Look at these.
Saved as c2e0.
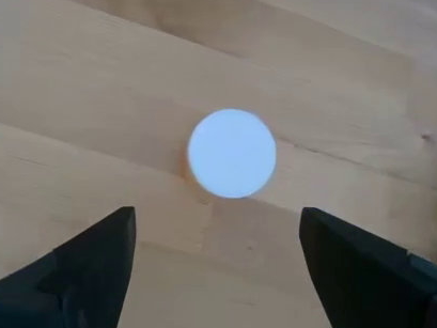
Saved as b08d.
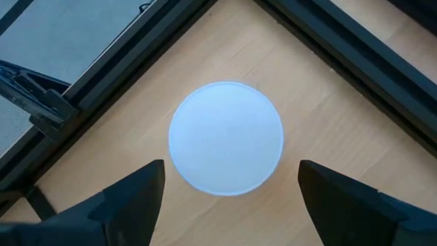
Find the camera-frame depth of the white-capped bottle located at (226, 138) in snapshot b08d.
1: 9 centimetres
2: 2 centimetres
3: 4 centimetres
1: 9 centimetres
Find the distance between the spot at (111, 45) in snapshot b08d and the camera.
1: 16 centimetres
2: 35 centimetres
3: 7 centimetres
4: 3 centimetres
1: 16 centimetres
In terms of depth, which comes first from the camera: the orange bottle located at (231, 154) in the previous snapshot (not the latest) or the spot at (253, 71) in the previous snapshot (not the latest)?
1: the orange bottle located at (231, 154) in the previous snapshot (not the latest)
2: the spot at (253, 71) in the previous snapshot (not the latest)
1: the orange bottle located at (231, 154) in the previous snapshot (not the latest)
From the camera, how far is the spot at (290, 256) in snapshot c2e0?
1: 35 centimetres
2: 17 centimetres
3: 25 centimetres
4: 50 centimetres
3: 25 centimetres
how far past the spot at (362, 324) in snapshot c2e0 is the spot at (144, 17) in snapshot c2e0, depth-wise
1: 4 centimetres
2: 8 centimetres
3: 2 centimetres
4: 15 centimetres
4: 15 centimetres
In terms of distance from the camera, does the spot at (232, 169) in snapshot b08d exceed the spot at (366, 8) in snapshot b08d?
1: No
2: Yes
1: No
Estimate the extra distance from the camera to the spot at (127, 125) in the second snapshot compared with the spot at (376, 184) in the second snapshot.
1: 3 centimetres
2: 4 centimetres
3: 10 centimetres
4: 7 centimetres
1: 3 centimetres
